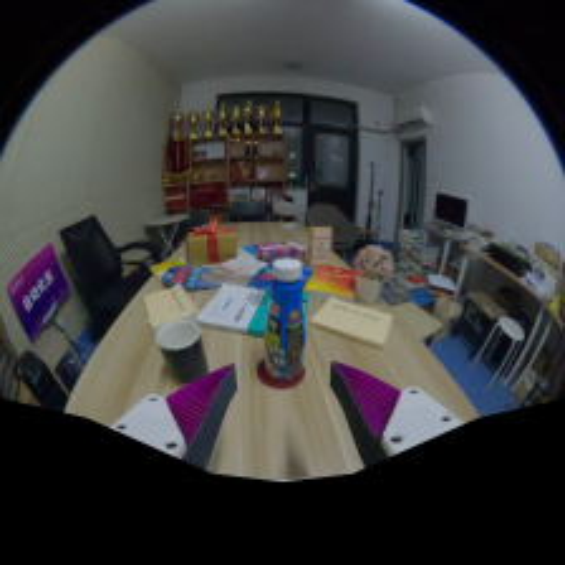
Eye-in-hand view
From the lens, the long wooden table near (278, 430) is about 28.0 cm away.
The dark grey cup lies at roughly 31.3 cm from the camera.
Looking through the camera, the round dark red coaster is about 35.7 cm away.
The physical width of the bottle comes out to 5.1 cm.
Weighing the bottle against the yellow sheet for camera distance, the nearer is the bottle.
